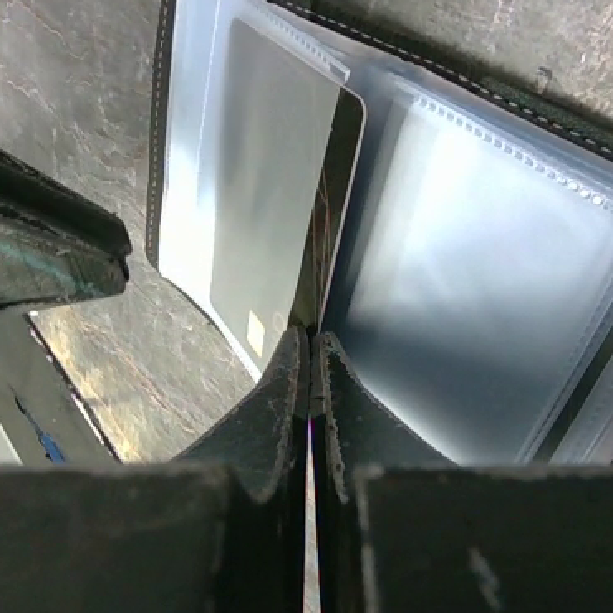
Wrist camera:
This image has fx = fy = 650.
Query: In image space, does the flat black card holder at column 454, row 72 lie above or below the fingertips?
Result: above
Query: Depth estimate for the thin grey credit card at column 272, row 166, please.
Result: 15.0 centimeters
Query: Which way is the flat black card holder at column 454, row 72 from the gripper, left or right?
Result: right
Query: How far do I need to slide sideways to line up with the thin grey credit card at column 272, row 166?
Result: left 0.8 centimeters
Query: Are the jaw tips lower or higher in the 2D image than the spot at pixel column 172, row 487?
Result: higher
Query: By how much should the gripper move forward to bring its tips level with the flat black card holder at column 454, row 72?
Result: 2.4 centimeters
